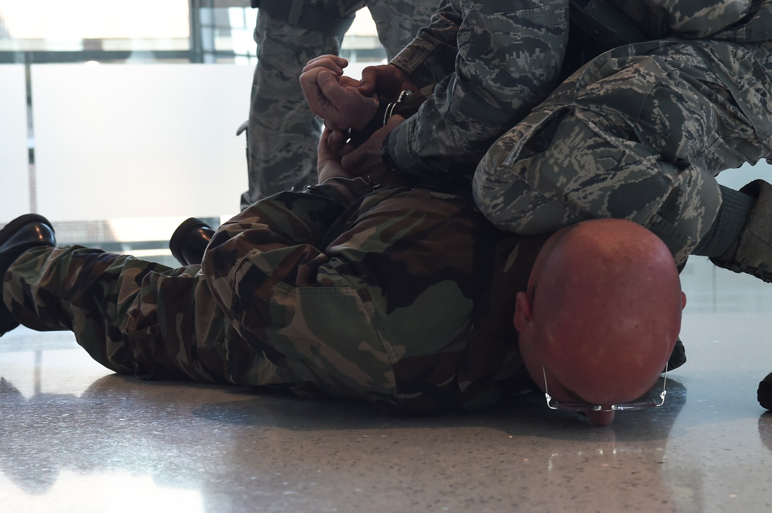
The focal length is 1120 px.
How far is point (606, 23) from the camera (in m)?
1.373
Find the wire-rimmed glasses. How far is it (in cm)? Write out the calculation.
Pixel: (598, 406)
Edge pixels: (547, 400), (663, 400)
Size in the image = 663 - 547 = 116 px
Real size ≈ 13.5 cm
Depth = focal length · real size / size in the image = 1120 · 13.5 / 116 = 130.3 cm
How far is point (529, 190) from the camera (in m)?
1.303
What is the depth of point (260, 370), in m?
1.529
